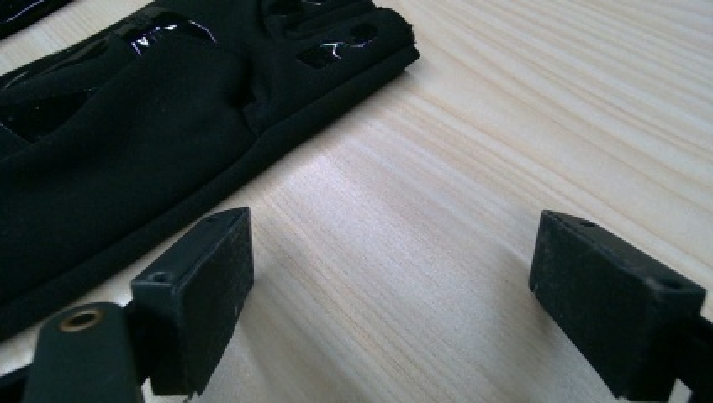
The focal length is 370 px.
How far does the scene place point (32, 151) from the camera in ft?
0.32

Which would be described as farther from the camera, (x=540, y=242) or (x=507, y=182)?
(x=507, y=182)

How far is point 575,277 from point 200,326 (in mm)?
72

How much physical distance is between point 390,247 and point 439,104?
0.198ft

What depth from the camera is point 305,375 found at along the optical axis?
0.09 metres

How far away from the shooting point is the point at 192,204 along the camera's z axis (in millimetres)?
110

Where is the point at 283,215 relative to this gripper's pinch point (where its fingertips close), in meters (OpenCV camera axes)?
(-0.031, -0.002, 0.001)

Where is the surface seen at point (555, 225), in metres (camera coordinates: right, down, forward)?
(0.043, 0.005, 0.078)

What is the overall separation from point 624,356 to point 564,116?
0.10m

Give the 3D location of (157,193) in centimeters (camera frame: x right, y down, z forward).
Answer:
(-5.8, -0.2, 10.7)

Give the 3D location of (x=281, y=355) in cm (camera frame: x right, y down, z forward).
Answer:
(-1.9, 4.0, 9.4)

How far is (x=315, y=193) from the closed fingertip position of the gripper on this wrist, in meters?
0.02

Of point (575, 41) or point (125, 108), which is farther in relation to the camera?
point (575, 41)

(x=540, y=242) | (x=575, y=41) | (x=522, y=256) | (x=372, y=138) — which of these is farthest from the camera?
(x=575, y=41)

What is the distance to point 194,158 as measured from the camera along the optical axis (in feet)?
0.37

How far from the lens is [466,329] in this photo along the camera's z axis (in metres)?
0.10

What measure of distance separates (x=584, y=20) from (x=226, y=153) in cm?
16.3

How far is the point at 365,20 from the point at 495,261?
95 mm

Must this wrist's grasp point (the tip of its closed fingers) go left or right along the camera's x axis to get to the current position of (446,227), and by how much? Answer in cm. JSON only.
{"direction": "right", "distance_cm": 1.9}

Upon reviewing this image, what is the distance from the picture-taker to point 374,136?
0.13 m

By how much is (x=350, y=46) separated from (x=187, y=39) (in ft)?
0.19

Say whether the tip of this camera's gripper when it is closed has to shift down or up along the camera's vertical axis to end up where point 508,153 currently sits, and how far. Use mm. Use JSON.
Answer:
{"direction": "up", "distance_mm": 23}

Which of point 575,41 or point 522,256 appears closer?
point 522,256

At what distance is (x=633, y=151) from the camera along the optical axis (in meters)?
0.12

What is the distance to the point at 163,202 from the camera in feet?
0.35

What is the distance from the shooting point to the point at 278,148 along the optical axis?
120mm

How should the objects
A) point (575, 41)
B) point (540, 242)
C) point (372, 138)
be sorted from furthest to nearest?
point (575, 41) → point (372, 138) → point (540, 242)
